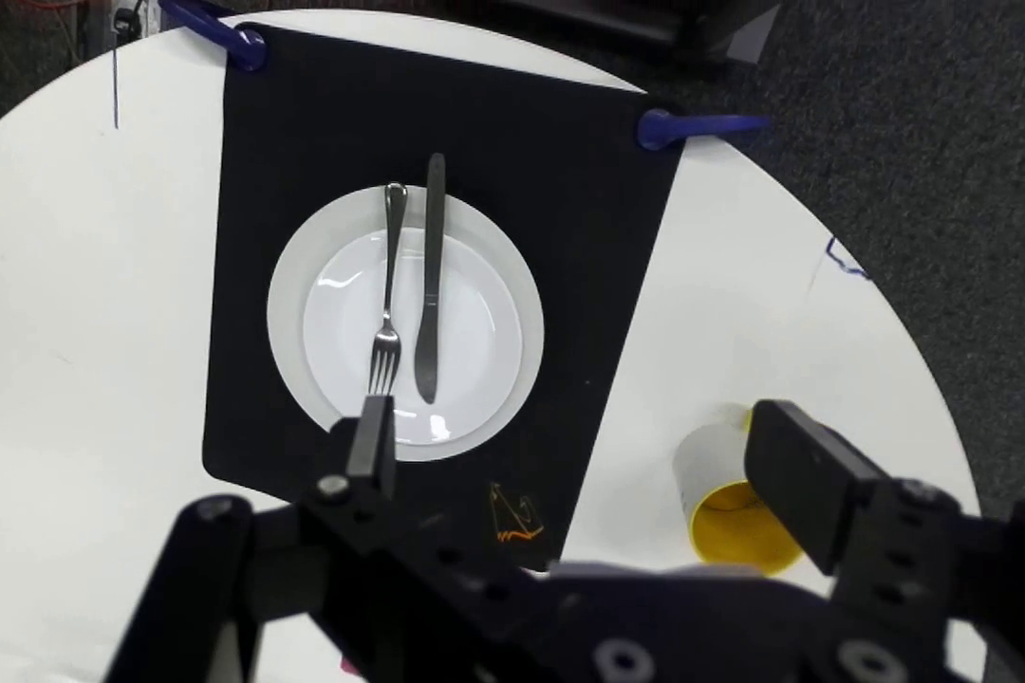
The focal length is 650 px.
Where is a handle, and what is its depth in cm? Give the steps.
Pixel: (664, 129)
Edges: (637, 129), (754, 129)
Size in pixels = 754 - 637 = 117 px
True size ≈ 7.9 cm
Depth = focal length * true size / size in pixels = 650 * 7.9 / 117 = 43.9 cm
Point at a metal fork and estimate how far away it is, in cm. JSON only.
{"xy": [386, 344], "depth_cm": 56.4}
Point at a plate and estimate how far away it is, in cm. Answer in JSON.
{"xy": [348, 219], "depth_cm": 53.6}
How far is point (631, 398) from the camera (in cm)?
55.5
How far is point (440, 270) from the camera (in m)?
0.538
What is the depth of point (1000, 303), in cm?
113.1
